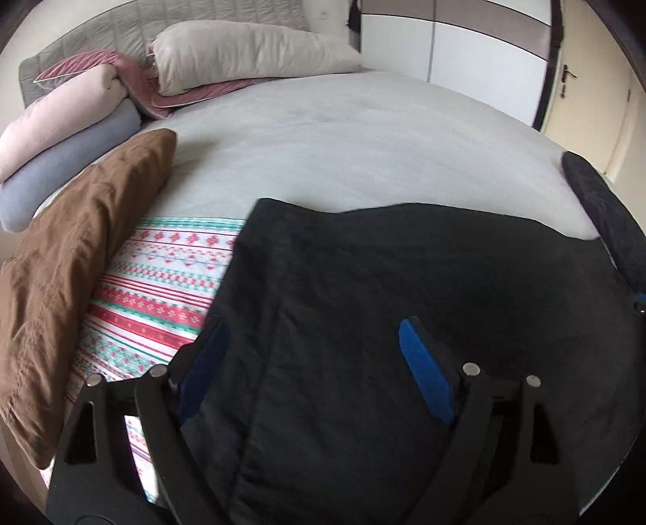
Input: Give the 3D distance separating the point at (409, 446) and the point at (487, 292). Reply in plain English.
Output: The segment joining the point at (409, 446) and the point at (487, 292) has a length of 12.6 centimeters.
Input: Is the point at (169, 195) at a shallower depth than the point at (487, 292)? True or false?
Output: false
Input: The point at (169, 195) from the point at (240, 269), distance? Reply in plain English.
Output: The distance of the point at (169, 195) from the point at (240, 269) is about 23.3 centimeters.
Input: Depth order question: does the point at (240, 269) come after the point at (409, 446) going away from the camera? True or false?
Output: true
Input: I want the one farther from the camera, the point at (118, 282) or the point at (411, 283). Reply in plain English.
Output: When the point at (118, 282) and the point at (411, 283) are compared by camera distance, the farther is the point at (118, 282).
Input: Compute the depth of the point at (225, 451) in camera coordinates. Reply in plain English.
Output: The point at (225, 451) sits 9.6 centimeters from the camera.
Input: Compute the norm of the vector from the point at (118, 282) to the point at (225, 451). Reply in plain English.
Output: Measured in 3D, the distance from the point at (118, 282) to the point at (225, 451) is 22.7 centimeters.
